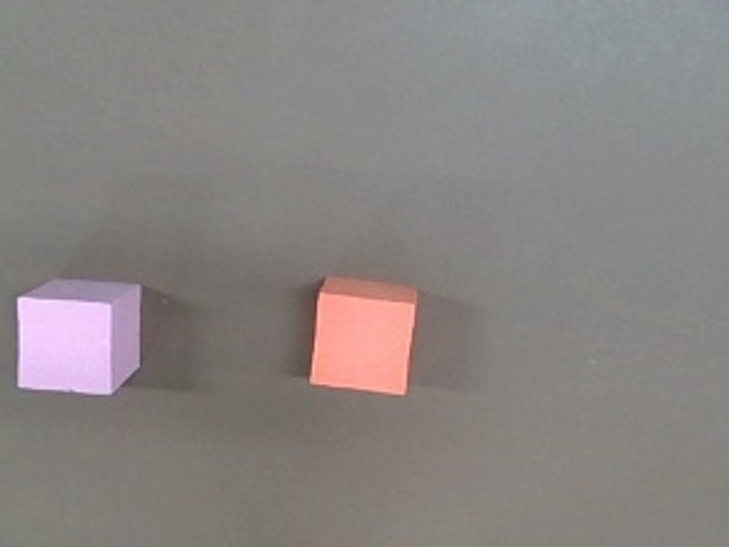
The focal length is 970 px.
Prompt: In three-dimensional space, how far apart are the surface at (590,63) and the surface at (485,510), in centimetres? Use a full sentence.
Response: A straight line from the surface at (590,63) to the surface at (485,510) would be 31.9 cm long.

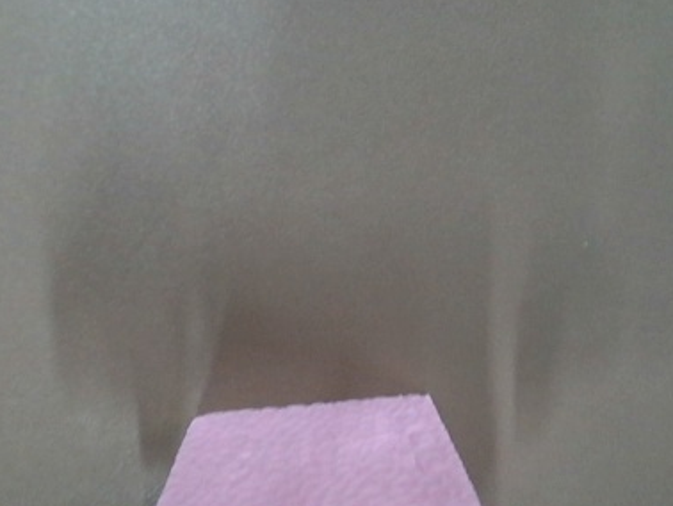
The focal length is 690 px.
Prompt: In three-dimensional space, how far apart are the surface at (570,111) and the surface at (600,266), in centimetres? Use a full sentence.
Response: A straight line from the surface at (570,111) to the surface at (600,266) would be 3.8 cm long.

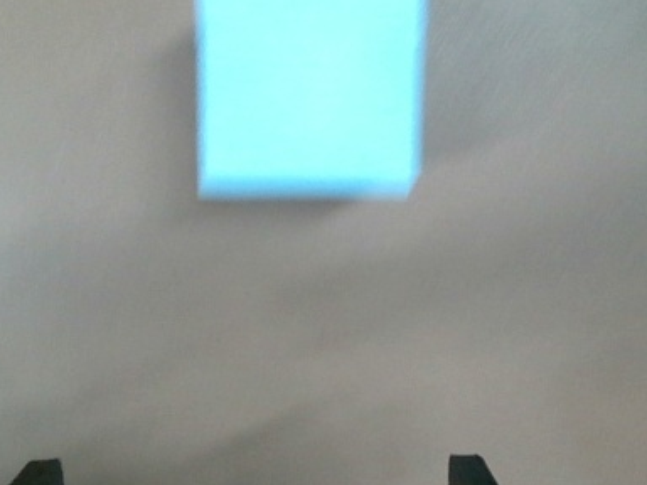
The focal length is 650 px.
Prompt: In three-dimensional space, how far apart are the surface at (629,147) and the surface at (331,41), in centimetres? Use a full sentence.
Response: A straight line from the surface at (629,147) to the surface at (331,41) would be 13.0 cm long.

